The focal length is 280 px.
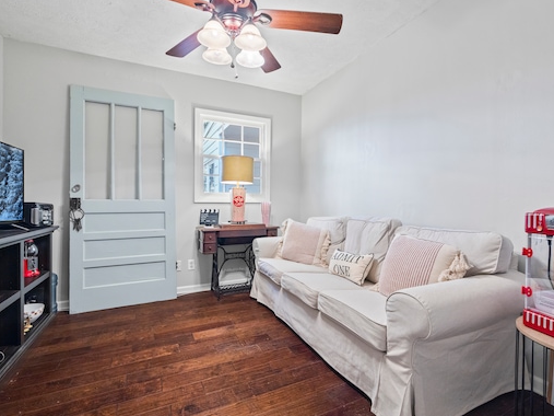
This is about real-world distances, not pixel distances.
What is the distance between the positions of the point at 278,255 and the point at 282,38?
6.69ft

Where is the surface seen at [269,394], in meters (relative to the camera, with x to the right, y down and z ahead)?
(-0.04, 1.02, 1.54)

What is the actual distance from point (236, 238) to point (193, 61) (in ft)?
6.43

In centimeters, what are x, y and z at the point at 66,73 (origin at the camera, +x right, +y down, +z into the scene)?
(-204, -130, 285)

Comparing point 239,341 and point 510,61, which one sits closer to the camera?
point 510,61

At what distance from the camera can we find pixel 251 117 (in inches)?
144

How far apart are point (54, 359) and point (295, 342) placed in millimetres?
1633

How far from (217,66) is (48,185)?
2.07 meters

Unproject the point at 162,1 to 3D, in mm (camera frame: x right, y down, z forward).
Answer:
(-833, -1508, 2124)

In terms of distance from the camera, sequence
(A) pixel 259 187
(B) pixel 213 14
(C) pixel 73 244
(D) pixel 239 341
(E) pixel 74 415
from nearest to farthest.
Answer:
1. (E) pixel 74 415
2. (B) pixel 213 14
3. (D) pixel 239 341
4. (C) pixel 73 244
5. (A) pixel 259 187

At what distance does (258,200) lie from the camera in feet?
12.2

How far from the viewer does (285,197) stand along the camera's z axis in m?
3.87

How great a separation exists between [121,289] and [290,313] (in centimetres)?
179

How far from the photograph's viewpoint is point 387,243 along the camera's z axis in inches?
85.5

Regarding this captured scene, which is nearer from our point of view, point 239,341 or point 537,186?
point 537,186

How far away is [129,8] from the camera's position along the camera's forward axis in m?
2.22

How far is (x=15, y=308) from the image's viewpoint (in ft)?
6.30

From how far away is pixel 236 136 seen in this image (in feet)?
12.0

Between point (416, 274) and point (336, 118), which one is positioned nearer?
point (416, 274)

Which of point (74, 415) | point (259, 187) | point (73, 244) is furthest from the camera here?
point (259, 187)

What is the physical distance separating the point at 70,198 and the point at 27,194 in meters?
0.35

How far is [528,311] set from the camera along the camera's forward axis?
3.61ft

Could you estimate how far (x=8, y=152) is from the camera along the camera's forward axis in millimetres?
2157
